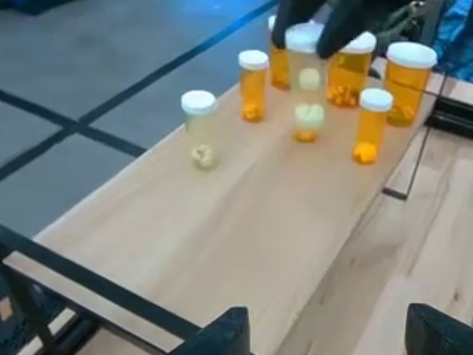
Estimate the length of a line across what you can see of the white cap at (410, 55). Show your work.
True span ≈ 4.6 cm
Endpoints: (387, 55), (436, 55)
Span in the image = 436 - 387 = 49 px
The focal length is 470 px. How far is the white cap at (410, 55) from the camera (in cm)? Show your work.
Distance from the camera = focal length × true span / span in the image = 470 × 4.6 / 49 = 44.1 cm
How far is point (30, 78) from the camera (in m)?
2.47
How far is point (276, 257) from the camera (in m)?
0.33
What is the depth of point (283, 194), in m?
0.38
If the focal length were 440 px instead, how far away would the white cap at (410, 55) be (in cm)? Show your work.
Distance from the camera = focal length × true span / span in the image = 440 × 4.6 / 49 = 41.3 cm
